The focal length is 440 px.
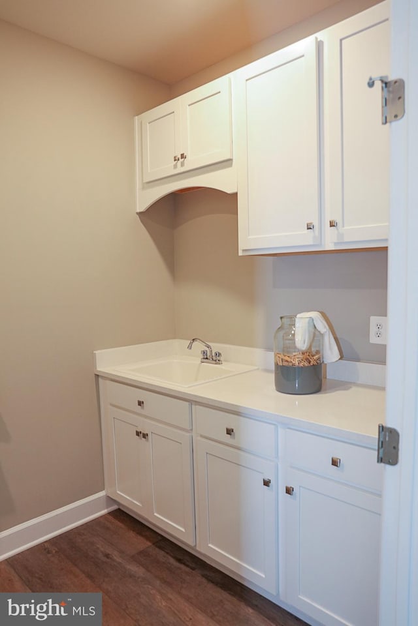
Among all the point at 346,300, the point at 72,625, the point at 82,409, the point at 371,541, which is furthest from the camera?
the point at 82,409

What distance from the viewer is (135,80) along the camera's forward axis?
2.63 meters

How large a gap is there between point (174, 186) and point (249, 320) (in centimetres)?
85

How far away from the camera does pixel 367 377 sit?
6.55 feet

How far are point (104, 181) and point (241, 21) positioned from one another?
107cm

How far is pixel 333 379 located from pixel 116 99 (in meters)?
1.95

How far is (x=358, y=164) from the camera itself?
167cm

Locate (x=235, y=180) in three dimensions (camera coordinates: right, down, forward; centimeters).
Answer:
(13, -63, 210)

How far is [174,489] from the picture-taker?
6.91 feet

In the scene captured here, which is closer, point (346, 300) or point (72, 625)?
point (72, 625)

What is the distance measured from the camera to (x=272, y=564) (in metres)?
1.71

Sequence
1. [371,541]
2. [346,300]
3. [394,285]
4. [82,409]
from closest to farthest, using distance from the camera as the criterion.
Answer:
[394,285]
[371,541]
[346,300]
[82,409]

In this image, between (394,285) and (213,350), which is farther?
(213,350)

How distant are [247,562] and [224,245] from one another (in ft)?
5.34

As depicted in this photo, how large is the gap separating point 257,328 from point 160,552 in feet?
4.05

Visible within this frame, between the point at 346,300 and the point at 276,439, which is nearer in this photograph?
the point at 276,439

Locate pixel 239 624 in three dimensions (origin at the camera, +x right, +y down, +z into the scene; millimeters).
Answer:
(117, 1202, 1712)

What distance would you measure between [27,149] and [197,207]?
1.01 metres

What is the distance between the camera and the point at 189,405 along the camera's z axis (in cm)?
200

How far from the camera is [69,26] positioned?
2143 mm

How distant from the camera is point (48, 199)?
2.29 meters

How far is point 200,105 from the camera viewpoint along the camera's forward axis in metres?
2.23

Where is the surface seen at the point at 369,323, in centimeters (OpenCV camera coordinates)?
(72, 5, 199)
